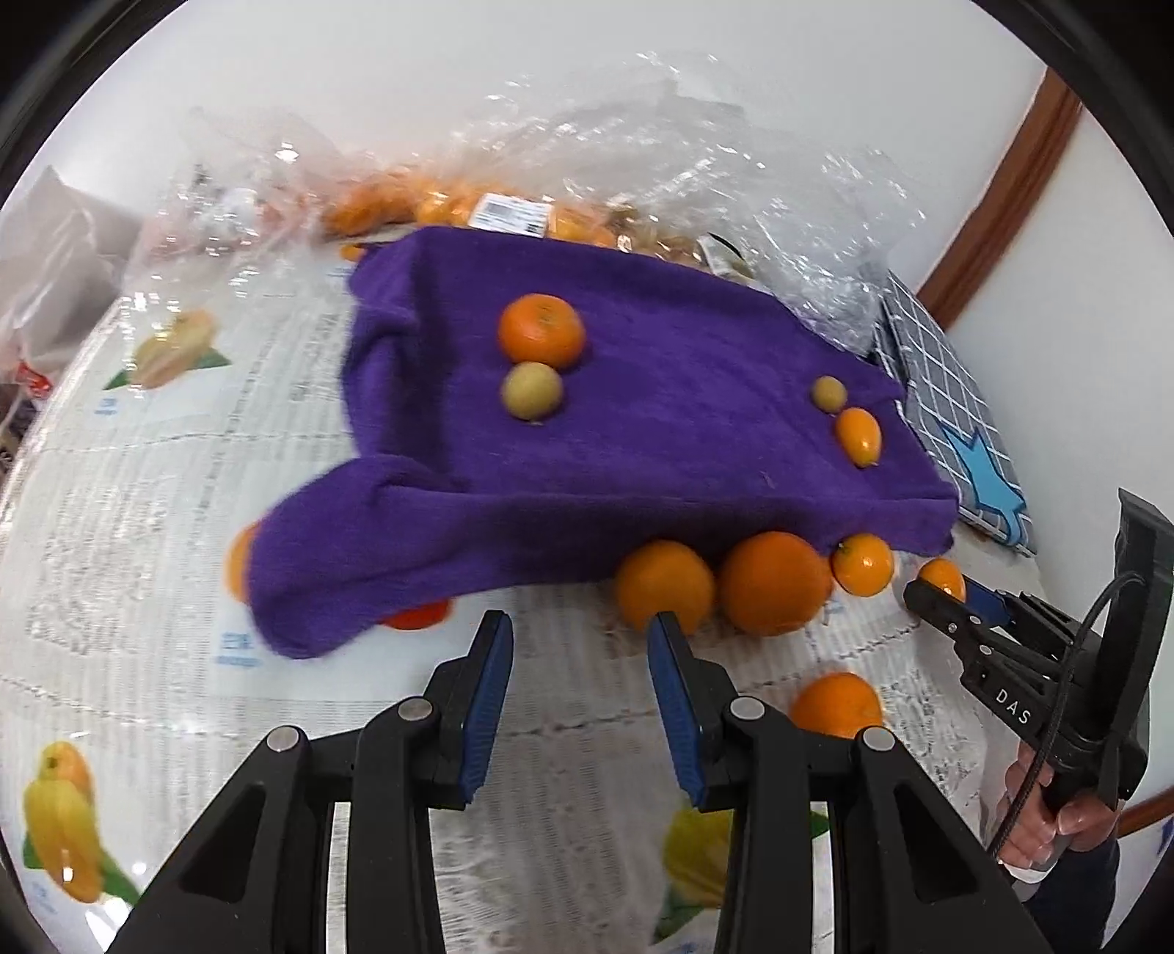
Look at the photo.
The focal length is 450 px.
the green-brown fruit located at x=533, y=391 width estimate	0.026 metres
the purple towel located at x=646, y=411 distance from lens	0.222 metres
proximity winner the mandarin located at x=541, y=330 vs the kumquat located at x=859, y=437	the mandarin
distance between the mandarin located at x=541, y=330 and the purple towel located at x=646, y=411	0.066 metres
